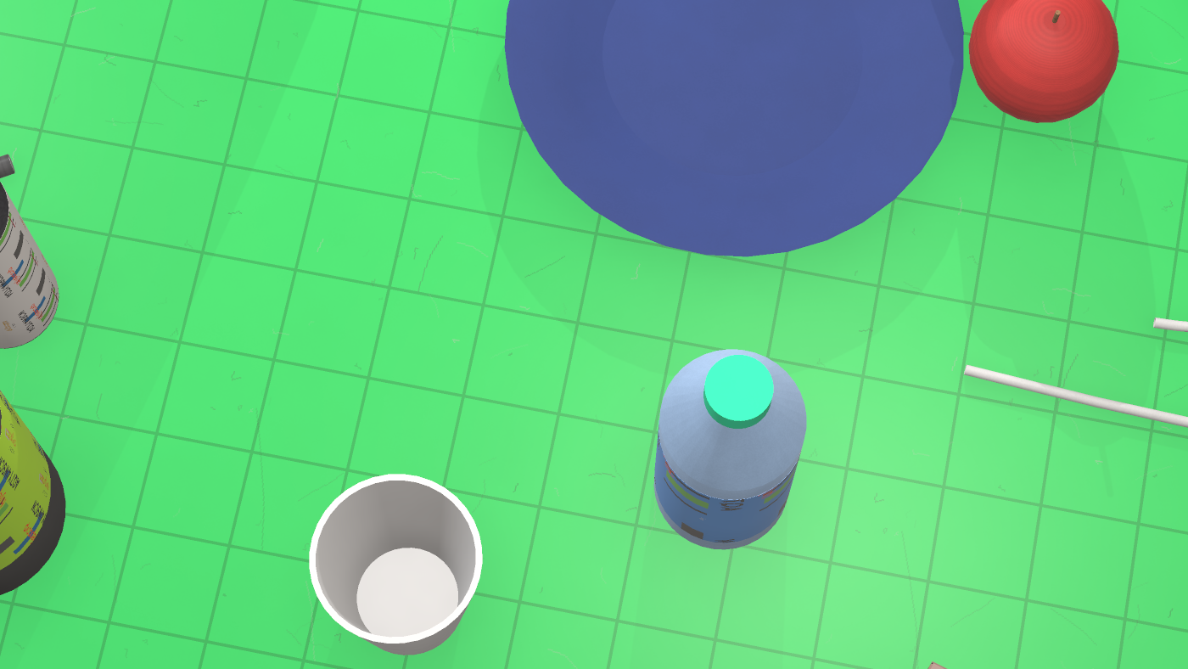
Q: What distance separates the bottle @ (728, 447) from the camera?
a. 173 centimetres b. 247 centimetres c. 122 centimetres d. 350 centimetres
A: c.
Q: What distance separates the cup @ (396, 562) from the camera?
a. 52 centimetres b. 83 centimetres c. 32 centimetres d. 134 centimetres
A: d.
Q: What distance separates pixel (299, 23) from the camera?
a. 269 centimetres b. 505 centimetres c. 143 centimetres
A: c.
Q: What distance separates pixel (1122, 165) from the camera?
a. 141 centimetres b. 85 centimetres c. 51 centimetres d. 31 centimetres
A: a.
